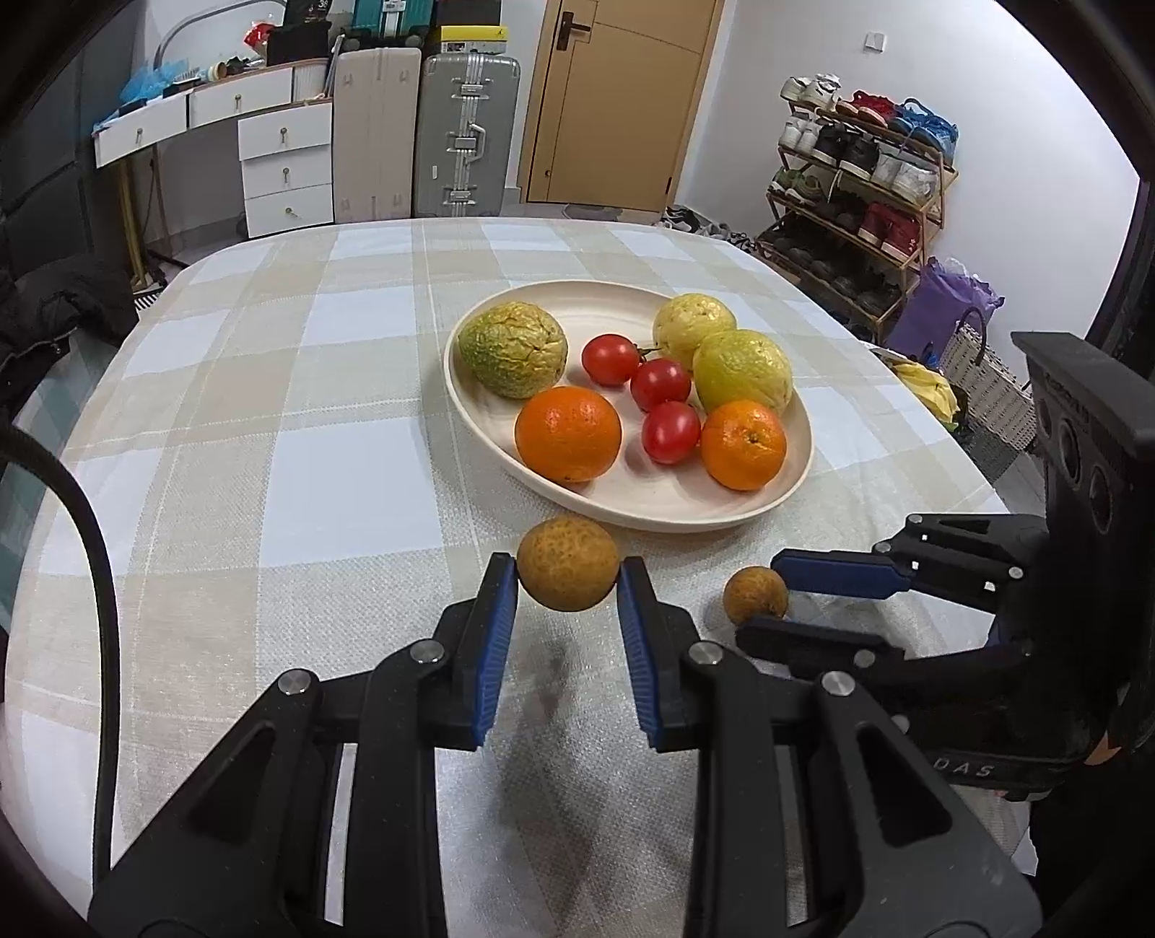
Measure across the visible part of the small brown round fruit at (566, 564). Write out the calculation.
True size ~ 2.7 cm
Endpoints: (552, 610), (581, 516)
Size in the image = sqrt((581 - 552)**2 + (610 - 516)**2) = 98 px
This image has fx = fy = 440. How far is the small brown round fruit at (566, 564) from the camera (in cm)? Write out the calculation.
Depth = focal length * true size / size in the image = 440 * 2.7 / 98 = 12.1 cm
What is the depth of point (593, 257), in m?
0.397
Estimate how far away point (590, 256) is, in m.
0.399
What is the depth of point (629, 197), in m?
2.208
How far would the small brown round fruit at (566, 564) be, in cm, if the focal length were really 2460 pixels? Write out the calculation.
Depth = focal length * true size / size in the image = 2460 * 2.7 / 98 = 67.8 cm
